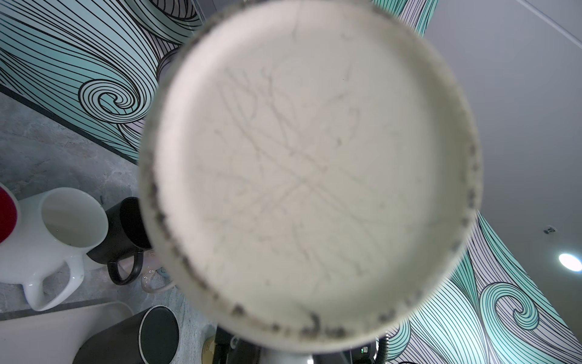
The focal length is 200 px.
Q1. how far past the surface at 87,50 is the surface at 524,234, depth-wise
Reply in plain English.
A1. 32.3 centimeters.

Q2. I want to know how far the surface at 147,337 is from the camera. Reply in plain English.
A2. Roughly 27.2 centimeters from the viewpoint.

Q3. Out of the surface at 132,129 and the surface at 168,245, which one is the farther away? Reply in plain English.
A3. That's the surface at 132,129.

